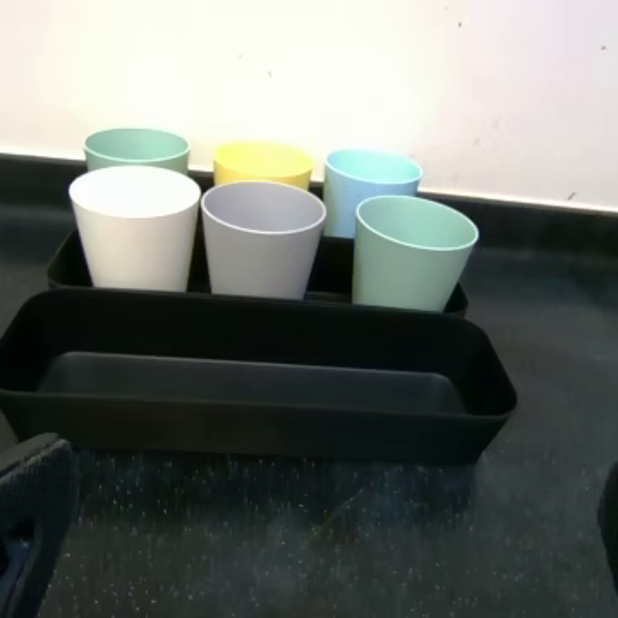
- open gripper how much for the green cup @ (399, 248)? I need it in inches.
- Approx. 2.6 inches.
- How far back from the lens is the green cup @ (399, 248)? I need it in inches.
- Approx. 12.6 inches.
